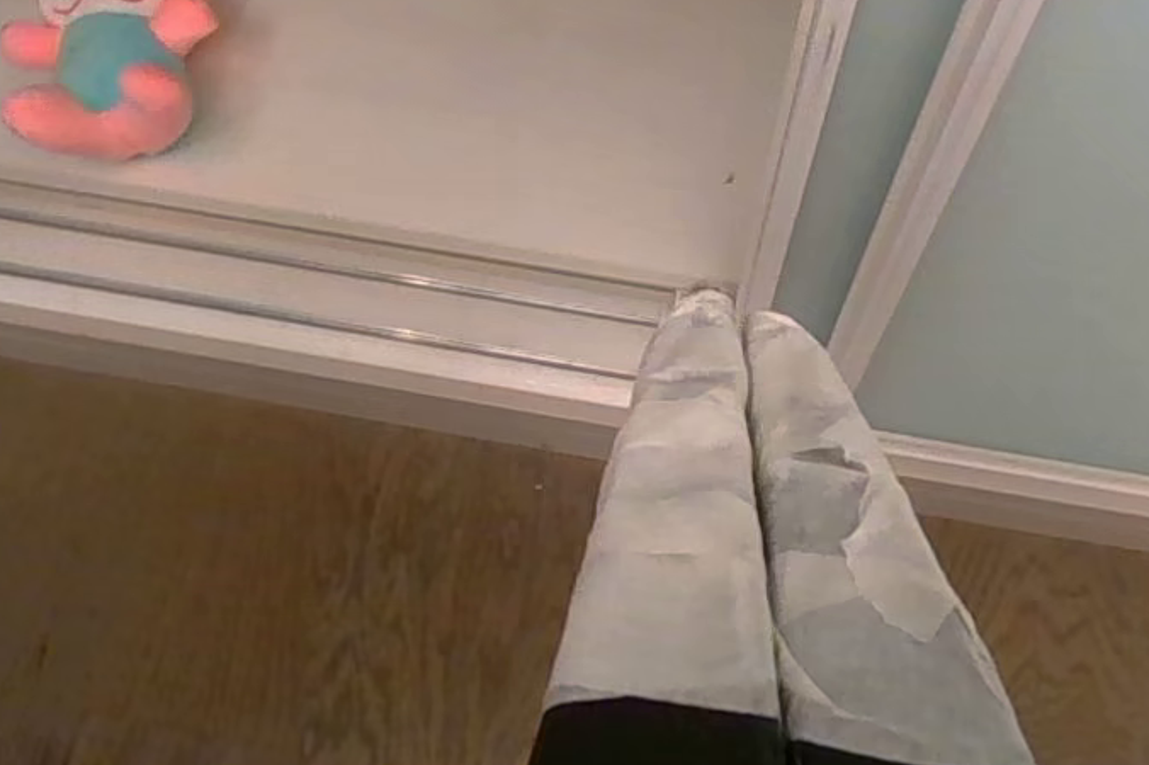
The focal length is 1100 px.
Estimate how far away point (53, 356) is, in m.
0.738
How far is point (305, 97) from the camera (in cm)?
75.4
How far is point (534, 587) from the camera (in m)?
0.696
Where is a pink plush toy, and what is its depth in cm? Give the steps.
Pixel: (124, 11)
Endpoints: (8, 24), (183, 59)
Size in pixels = √((183 - 8)² + (59 - 24)²) = 178 px
Actual size ≈ 11.7 cm
Depth = focal length · actual size / size in pixels = 1100 · 11.7 / 178 = 72.3 cm
